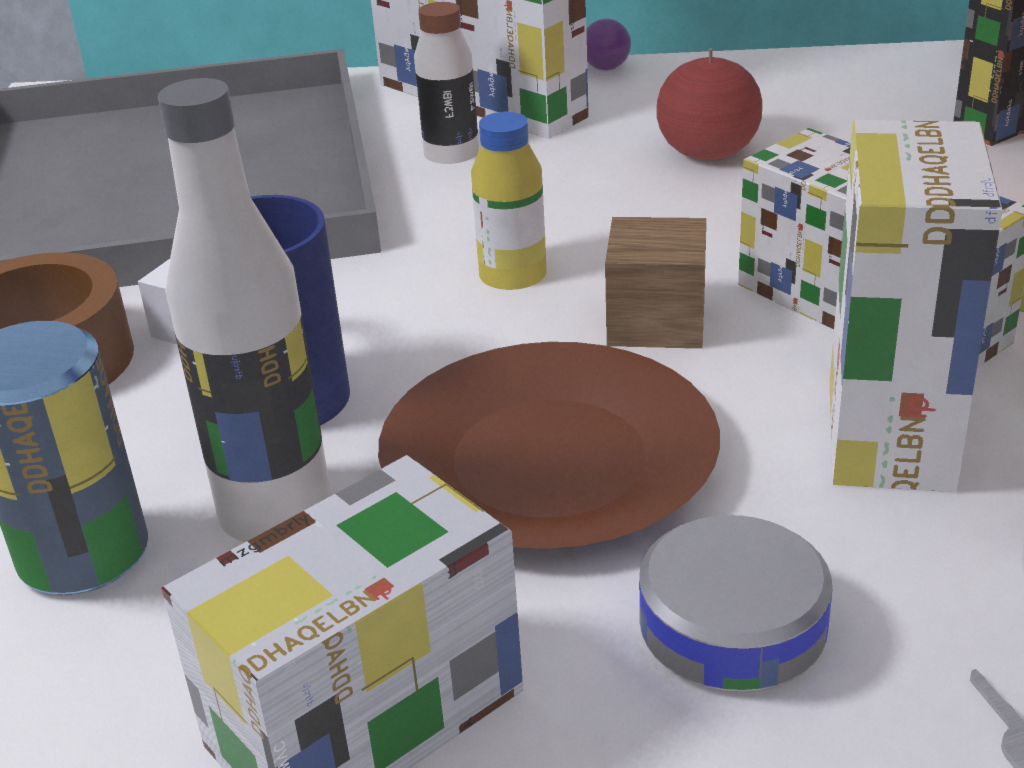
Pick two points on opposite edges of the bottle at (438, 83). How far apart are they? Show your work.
Actual span ≈ 4.1 cm
Opposite edges: (417, 85), (473, 80)
Span in the image = √((473 - 417)² + (85 - 80)²) = 56 px
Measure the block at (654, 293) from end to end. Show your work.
Actual span ≈ 7.9 cm
Opposite edges: (653, 346), (656, 217)
Span in the image = √((656 - 653)² + (346 - 217)²) = 129 px
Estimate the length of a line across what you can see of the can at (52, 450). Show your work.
Actual span ≈ 13.3 cm
Opposite edges: (19, 324), (90, 590)
Span in the image = √((90 - 19)² + (590 - 324)²) = 275 px
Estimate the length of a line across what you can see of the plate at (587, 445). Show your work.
Actual span ≈ 17.9 cm
Opposite edges: (378, 445), (719, 445)
Span in the image = 719 - 378 = 341 px
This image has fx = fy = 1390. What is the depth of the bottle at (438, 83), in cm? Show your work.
Distance = focal length × actual span / span in the image = 1390 × 4.1 / 56 = 101.8 cm
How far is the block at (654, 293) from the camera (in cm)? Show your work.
Distance = focal length × actual span / span in the image = 1390 × 7.9 / 129 = 85.1 cm
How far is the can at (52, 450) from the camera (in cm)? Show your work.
Distance = focal length × actual span / span in the image = 1390 × 13.3 / 275 = 67.2 cm
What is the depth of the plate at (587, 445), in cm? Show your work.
Distance = focal length × actual span / span in the image = 1390 × 17.9 / 341 = 73.0 cm
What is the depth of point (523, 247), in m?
0.882
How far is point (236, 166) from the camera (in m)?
0.613
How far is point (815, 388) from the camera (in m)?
0.790
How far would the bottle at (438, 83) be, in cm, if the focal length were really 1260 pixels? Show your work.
Distance = focal length × actual span / span in the image = 1260 × 4.1 / 56 = 92.2 cm
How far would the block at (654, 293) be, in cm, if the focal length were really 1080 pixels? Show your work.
Distance = focal length × actual span / span in the image = 1080 × 7.9 / 129 = 66.1 cm
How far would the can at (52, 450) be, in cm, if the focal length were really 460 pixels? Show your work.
Distance = focal length × actual span / span in the image = 460 × 13.3 / 275 = 22.2 cm
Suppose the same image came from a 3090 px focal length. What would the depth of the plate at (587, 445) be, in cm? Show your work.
Distance = focal length × actual span / span in the image = 3090 × 17.9 / 341 = 162.2 cm
